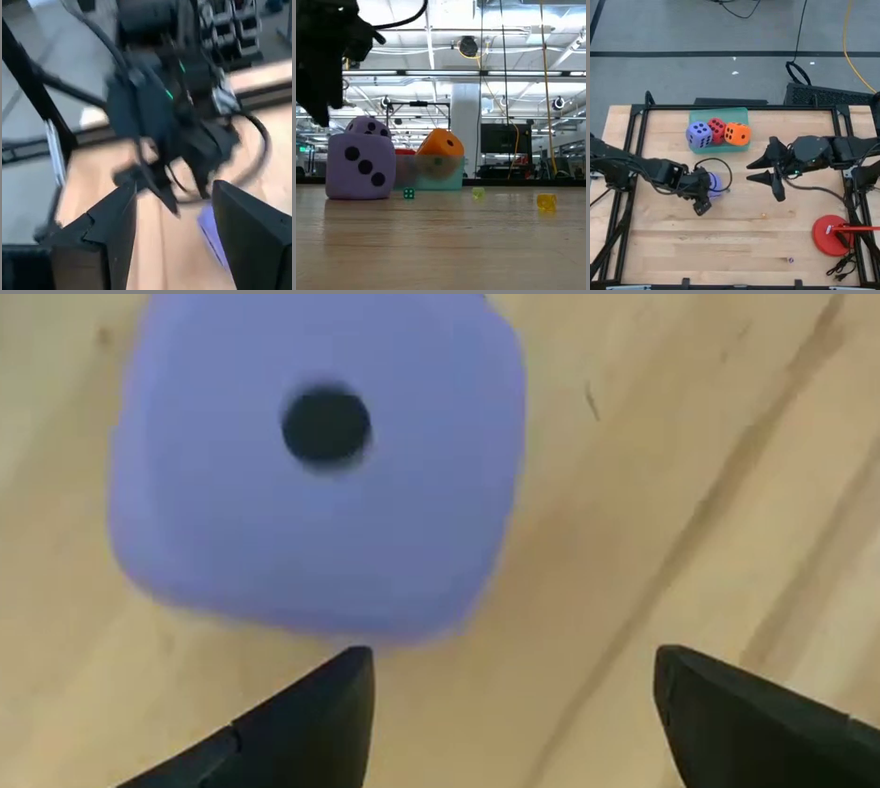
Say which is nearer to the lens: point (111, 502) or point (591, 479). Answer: Point (111, 502)
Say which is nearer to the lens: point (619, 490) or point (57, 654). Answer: Point (57, 654)
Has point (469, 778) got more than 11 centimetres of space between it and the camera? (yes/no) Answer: Yes
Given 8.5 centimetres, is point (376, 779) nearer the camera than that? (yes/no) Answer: No
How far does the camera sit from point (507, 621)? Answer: Around 20.3 centimetres
